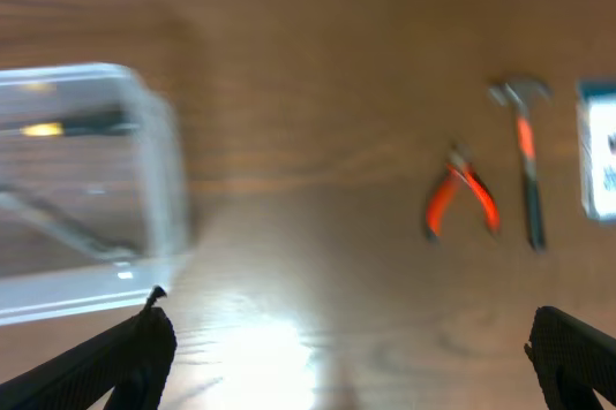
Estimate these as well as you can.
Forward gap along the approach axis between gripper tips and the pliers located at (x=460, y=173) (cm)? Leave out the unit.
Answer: 30.5
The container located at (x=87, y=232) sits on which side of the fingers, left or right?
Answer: left
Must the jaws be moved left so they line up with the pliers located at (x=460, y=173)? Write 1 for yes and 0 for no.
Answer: 0
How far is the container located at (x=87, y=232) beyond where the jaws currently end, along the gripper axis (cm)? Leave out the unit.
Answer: 25.5
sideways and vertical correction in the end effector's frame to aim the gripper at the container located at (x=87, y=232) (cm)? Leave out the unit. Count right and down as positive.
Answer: [-26.6, 11.2]
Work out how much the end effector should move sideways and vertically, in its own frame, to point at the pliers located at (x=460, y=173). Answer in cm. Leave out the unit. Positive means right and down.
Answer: [11.8, 6.6]
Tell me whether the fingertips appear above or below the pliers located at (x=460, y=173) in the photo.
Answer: below
